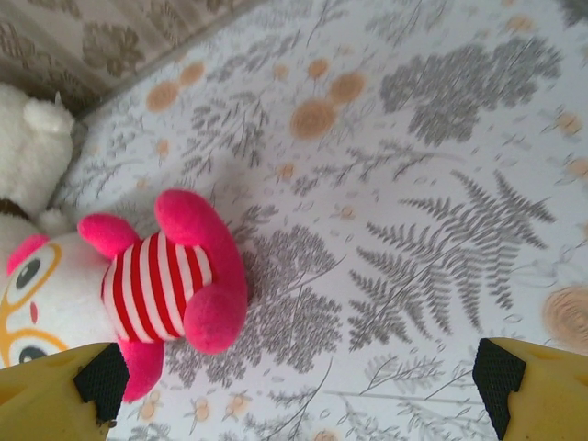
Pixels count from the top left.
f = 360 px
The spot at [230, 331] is 5.6 cm above the bed.
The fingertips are 16.1 cm off the bed.
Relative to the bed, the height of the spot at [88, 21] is 6.0 cm.
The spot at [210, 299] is 6.4 cm above the bed.
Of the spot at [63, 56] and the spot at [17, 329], the spot at [17, 329] is higher.
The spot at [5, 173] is 6.9 cm above the bed.
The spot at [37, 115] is 7.4 cm above the bed.
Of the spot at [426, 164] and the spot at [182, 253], the spot at [426, 164] is lower.
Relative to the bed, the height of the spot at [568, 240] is 0.0 cm.
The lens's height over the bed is 25.6 cm.
